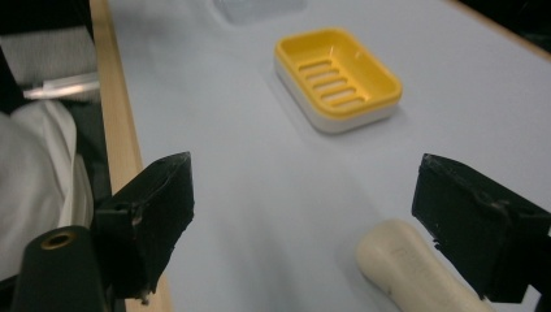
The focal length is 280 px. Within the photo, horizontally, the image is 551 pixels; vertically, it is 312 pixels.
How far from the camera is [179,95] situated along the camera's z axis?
0.31 metres

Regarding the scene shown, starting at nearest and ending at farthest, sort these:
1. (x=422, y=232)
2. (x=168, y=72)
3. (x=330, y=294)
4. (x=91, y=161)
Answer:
(x=330, y=294)
(x=422, y=232)
(x=91, y=161)
(x=168, y=72)

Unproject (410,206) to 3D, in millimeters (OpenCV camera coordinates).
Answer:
(114, 42, 237)

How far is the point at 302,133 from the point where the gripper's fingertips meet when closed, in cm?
17.2

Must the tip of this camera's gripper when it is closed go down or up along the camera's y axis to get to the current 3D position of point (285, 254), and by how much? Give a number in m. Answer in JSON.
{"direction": "down", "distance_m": 0.067}

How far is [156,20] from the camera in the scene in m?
0.40

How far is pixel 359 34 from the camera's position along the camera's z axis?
1.295ft

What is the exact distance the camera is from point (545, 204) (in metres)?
0.24

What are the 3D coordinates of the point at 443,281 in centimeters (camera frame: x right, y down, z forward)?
(10.2, 7.6, 16.9)

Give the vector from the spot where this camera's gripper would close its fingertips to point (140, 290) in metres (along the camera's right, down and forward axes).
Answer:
(-0.037, 0.022, -0.053)

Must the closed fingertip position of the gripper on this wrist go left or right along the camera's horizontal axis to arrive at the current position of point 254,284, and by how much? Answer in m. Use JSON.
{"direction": "left", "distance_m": 0.023}

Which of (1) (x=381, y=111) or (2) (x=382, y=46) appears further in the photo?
(2) (x=382, y=46)

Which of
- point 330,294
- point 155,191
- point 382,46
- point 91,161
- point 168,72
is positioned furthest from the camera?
point 382,46

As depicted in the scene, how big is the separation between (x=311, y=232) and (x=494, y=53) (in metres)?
0.37

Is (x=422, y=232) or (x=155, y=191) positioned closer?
(x=155, y=191)

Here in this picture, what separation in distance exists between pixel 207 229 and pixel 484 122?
30.1cm

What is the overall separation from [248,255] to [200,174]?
0.274 feet

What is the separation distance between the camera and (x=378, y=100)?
25.8 centimetres

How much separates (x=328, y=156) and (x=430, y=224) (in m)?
0.18

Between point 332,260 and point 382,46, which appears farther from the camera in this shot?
point 382,46

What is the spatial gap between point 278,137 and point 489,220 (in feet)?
0.72

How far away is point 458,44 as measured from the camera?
38.8cm

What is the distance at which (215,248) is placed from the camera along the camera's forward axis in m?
0.21

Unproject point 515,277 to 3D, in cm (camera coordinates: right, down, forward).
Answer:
(5.3, 2.7, 6.2)

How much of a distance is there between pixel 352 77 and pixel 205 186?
20.1 cm

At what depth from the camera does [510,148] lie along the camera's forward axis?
278 millimetres

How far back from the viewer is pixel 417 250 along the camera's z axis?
0.18 m
